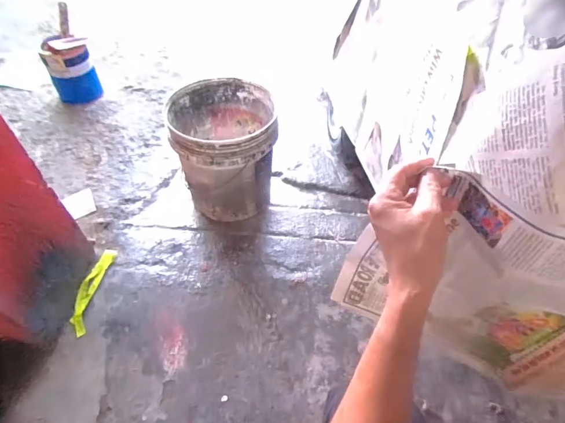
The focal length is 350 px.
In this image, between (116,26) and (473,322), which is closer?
(473,322)

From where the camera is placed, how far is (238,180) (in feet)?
2.99

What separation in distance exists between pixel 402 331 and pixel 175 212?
2.745 feet

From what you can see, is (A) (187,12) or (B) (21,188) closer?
(B) (21,188)

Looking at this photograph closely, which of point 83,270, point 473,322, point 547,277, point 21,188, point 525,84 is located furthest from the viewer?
point 83,270

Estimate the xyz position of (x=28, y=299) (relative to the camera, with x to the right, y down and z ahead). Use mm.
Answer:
(-505, 175, 691)

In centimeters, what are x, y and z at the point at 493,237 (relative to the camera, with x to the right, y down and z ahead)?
(21.0, 2.6, 34.5)

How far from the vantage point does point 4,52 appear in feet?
4.89

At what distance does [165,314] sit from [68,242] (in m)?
0.27

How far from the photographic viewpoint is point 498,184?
0.32 m

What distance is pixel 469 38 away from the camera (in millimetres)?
340

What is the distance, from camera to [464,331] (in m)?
0.49

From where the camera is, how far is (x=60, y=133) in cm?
119.7

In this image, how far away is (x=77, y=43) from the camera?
1.23 meters

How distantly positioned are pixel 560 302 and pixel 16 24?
6.802ft

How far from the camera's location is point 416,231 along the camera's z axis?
332 mm

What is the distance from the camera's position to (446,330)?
512mm

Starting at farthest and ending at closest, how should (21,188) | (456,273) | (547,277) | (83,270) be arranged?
(83,270) → (21,188) → (456,273) → (547,277)

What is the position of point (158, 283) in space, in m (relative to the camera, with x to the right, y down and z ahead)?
(-0.311, 0.181, 0.874)

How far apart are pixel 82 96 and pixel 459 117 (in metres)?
1.33

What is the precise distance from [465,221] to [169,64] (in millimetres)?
1456

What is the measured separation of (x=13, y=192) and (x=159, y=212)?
43.7 cm

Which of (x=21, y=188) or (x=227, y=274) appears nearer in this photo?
(x=21, y=188)
